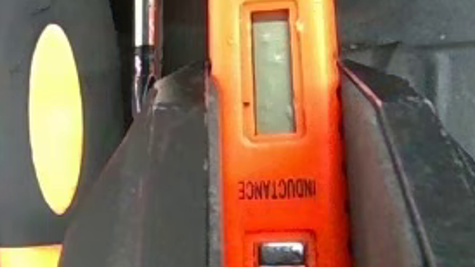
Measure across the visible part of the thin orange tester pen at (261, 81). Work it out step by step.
Physical span ≈ 1.7 cm
Endpoints: (213, 83), (341, 79)
Apparent span = √((341 − 213)² + (83 − 79)²) = 128 px
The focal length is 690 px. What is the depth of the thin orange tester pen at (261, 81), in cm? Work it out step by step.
Distance from the camera = focal length × physical span ÷ apparent span = 690 × 1.7 ÷ 128 = 9.2 cm
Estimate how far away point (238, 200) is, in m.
0.087
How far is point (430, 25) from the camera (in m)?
0.110
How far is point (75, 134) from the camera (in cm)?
10.8
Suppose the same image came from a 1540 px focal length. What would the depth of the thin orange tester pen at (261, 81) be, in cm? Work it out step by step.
Distance from the camera = focal length × physical span ÷ apparent span = 1540 × 1.7 ÷ 128 = 20.5 cm
